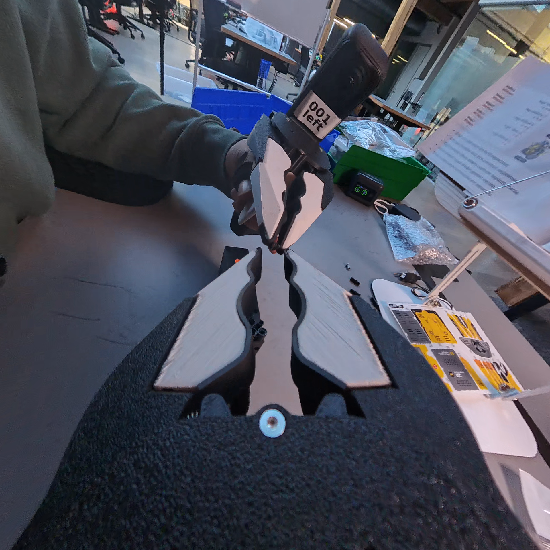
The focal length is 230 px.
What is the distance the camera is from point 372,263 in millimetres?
415

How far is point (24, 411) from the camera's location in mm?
148

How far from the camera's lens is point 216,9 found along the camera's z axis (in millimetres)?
2122

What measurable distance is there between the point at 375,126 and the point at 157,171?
0.645m

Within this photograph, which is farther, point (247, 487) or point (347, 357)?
point (347, 357)

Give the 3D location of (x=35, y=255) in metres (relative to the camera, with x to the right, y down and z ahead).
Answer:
(-0.226, -0.018, 0.218)

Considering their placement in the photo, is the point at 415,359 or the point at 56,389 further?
the point at 56,389

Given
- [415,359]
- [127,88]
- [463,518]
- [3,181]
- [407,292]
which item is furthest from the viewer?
[407,292]

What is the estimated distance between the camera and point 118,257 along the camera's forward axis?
0.247 m

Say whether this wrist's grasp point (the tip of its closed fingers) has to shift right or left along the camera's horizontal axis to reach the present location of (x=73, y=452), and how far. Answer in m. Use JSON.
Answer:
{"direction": "left", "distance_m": 0.044}

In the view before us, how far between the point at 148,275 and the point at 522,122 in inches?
16.66

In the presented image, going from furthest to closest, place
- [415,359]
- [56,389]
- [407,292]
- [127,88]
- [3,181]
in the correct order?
[407,292] → [127,88] → [3,181] → [56,389] → [415,359]

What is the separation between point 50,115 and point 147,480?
389 mm

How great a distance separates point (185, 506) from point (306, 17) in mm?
2742

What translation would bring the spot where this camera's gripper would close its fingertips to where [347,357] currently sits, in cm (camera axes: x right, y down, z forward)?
(2.2, 4.0, -8.2)

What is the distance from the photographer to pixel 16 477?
0.427 feet

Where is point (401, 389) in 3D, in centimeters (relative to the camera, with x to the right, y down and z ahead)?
(3.4, 3.1, 6.3)

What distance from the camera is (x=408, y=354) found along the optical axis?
7.2 cm

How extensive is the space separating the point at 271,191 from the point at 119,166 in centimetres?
26.8

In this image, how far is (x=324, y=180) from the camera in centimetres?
22.2

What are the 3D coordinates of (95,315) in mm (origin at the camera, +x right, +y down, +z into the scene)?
(-157, 35, 202)

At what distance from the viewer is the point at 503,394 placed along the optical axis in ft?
0.897

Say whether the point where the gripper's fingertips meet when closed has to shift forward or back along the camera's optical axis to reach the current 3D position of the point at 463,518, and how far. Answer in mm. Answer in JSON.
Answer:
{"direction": "back", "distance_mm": 113}

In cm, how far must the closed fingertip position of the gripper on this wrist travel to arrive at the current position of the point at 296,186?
8.1

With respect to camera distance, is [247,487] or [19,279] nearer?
[247,487]

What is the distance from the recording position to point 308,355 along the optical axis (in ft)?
0.236

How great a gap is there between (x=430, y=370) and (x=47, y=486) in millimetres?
209
